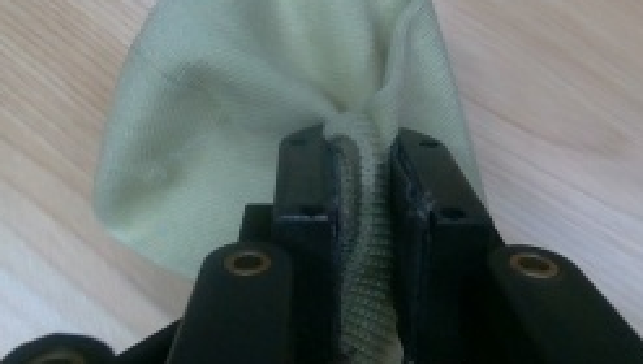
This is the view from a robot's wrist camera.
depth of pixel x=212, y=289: 7 centimetres
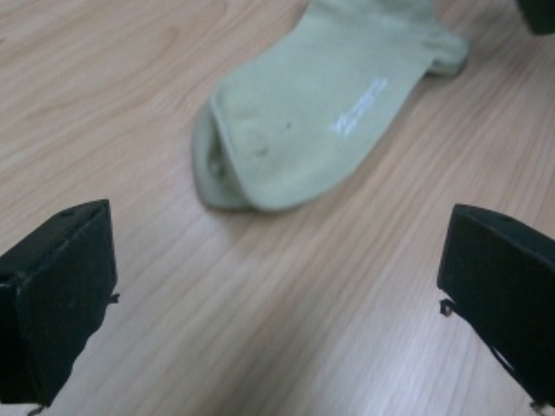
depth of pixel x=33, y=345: 6 centimetres
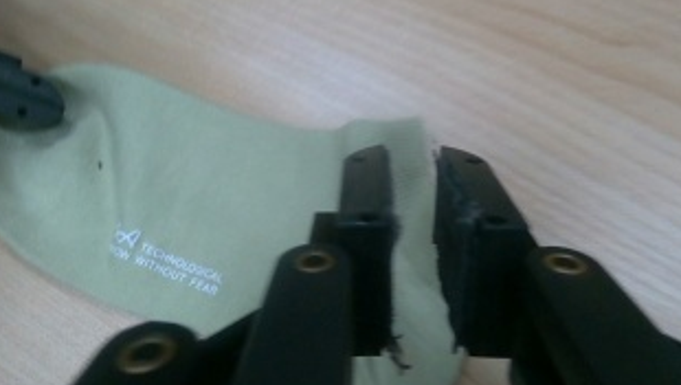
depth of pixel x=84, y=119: 18 centimetres
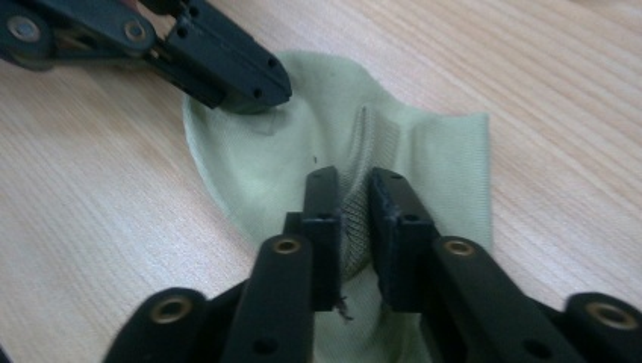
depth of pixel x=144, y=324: 5 centimetres
